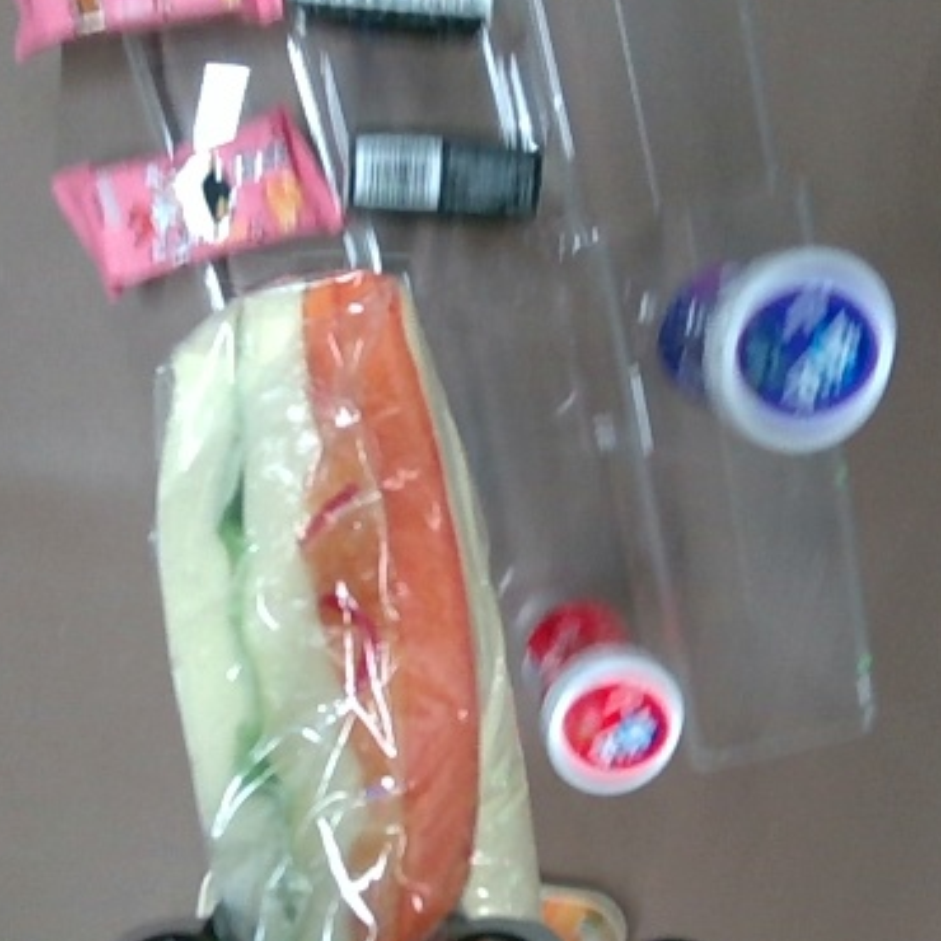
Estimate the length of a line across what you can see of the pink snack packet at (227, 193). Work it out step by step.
Actual size ≈ 11.2 cm
Opposite edges: (80, 235), (320, 167)
Size in pixels = sqrt((320 - 80)^2 + (235 - 167)^2) = 249 px
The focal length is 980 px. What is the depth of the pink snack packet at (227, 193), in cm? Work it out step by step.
Distance = focal length * actual size / size in pixels = 980 * 11.2 / 249 = 44.1 cm
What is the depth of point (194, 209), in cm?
43.7
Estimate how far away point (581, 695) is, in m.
0.39
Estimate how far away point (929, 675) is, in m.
0.58
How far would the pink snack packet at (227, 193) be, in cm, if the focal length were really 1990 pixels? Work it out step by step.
Distance = focal length * actual size / size in pixels = 1990 * 11.2 / 249 = 89.5 cm
